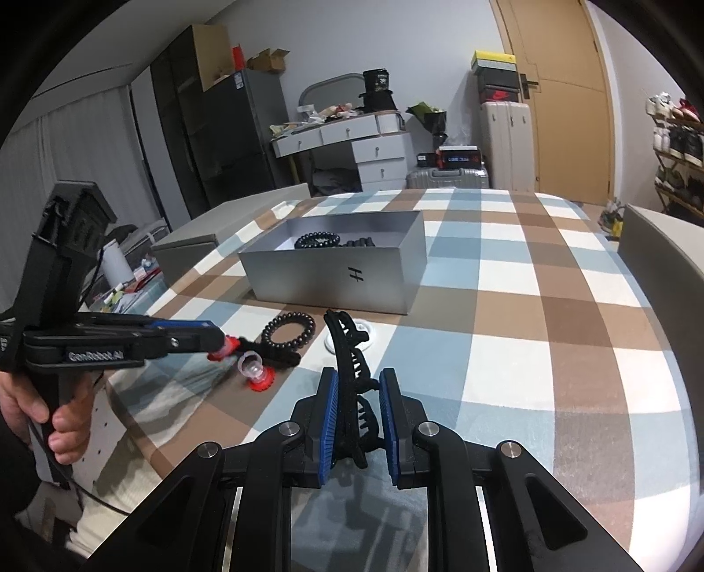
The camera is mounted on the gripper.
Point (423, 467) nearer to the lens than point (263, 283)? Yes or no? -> Yes.
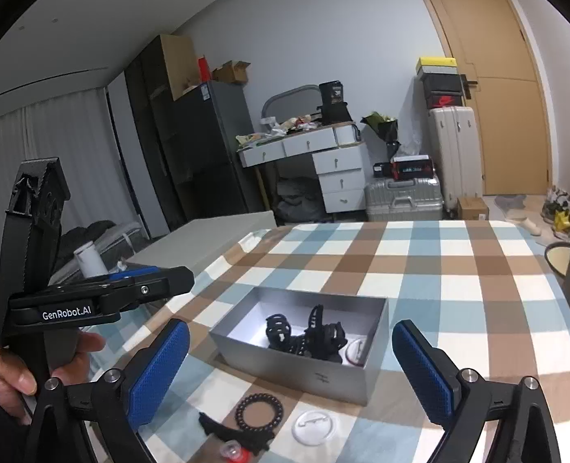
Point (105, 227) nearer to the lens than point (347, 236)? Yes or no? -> No.
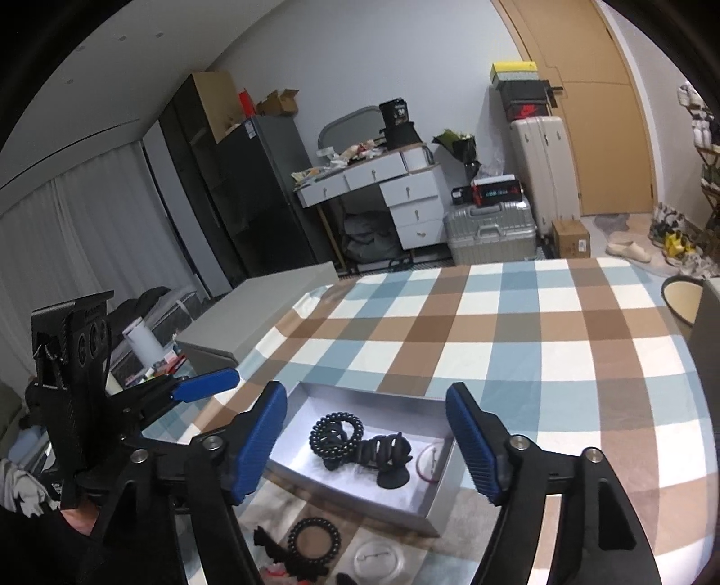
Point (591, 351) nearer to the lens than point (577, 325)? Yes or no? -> Yes.
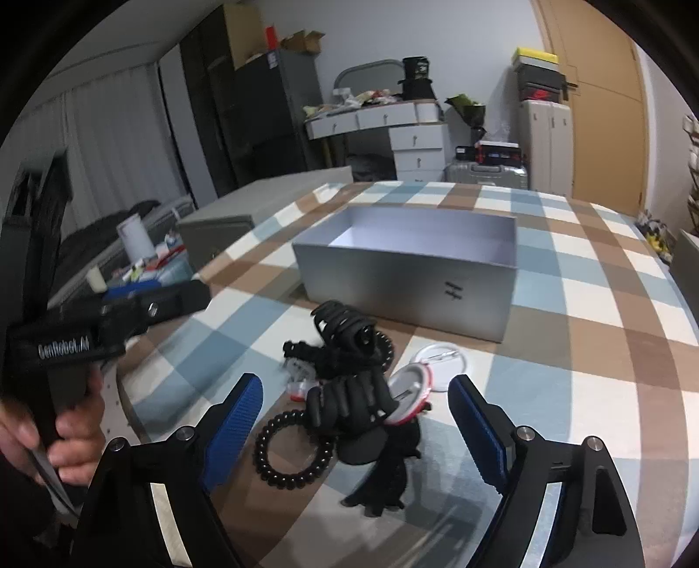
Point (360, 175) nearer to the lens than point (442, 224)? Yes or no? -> No.
